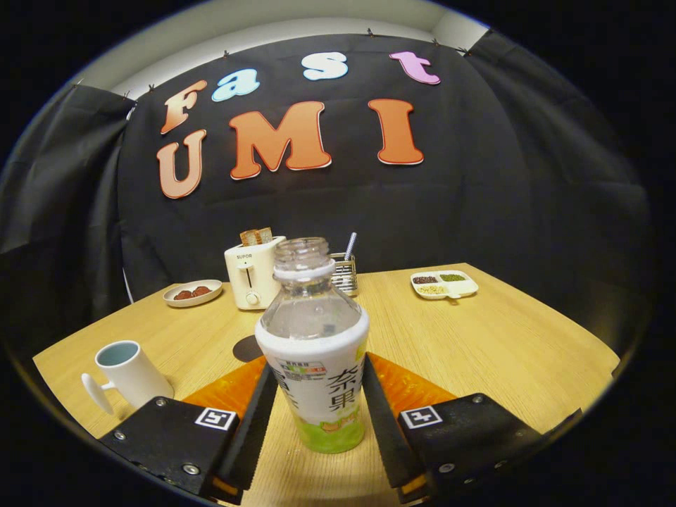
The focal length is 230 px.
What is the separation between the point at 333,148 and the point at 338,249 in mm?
365

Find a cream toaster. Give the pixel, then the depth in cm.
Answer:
(252, 276), 45.9 cm

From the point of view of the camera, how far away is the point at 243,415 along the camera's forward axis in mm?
68

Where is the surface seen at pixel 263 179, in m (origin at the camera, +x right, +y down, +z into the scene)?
(-0.234, -0.277, 0.681)

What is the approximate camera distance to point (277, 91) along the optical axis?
2.030ft

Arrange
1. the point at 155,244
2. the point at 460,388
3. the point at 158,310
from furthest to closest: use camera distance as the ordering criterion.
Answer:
the point at 155,244 > the point at 158,310 > the point at 460,388

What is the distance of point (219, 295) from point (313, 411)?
56.3 cm

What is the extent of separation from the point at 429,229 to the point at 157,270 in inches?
43.60

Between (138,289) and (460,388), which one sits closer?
(460,388)

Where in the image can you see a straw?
[351,246]

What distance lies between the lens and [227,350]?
1.014 ft

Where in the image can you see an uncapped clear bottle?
(314, 352)

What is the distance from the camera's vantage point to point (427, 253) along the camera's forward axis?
710 mm

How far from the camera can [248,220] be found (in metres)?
0.713

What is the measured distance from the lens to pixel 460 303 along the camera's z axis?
406mm

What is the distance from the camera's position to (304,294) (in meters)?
0.108

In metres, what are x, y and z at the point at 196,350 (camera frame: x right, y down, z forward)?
(-0.233, 0.184, 0.300)

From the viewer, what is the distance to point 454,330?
31.7 centimetres

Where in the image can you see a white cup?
(129,377)

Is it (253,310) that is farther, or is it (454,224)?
(454,224)

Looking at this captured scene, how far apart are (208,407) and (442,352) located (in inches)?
11.66

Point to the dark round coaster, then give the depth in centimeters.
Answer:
(247, 348), 32.1 centimeters

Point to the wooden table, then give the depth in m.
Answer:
[497, 345], 0.253 m
